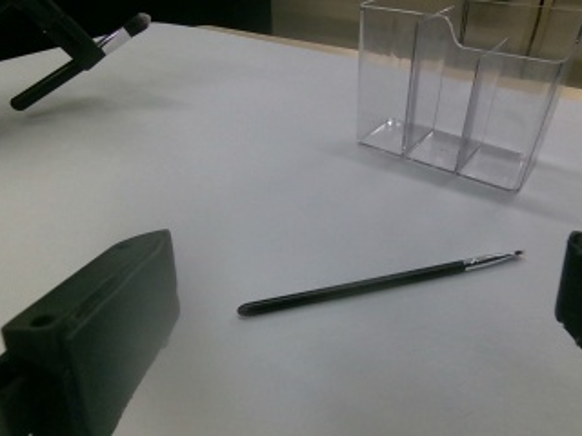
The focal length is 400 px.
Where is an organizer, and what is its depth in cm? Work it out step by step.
Location: (462, 68)
Edges: (360, 43), (553, 103)
Size in the image = √((553 − 360)² + (103 − 43)²) = 202 px
Actual size ≈ 12.5 cm
Distance = focal length × actual size / size in the image = 400 × 12.5 / 202 = 24.8 cm
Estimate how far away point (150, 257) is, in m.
0.076
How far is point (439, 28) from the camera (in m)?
0.231
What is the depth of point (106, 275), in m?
0.068
